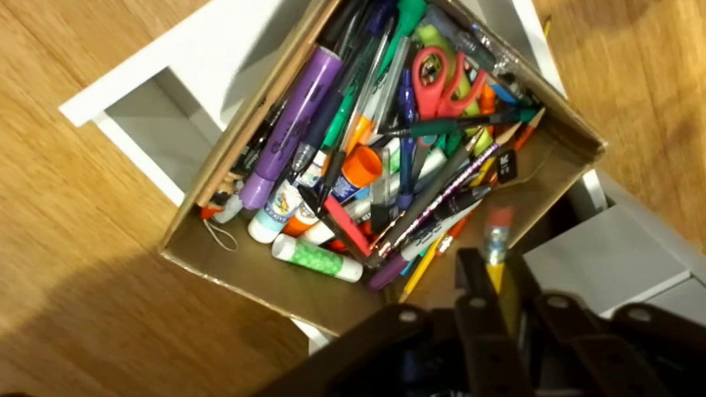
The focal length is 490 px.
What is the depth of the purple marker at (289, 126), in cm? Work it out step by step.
Actual size ≈ 11.9 cm
Edges: (245, 207), (331, 51)
Size in the image = sqrt((331 - 245)^2 + (207 - 51)^2) = 178 px
Distance = focal length * actual size / size in the image = 490 * 11.9 / 178 = 32.8 cm
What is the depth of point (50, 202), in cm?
85.1
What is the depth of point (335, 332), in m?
0.379
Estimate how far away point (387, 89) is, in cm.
33.5
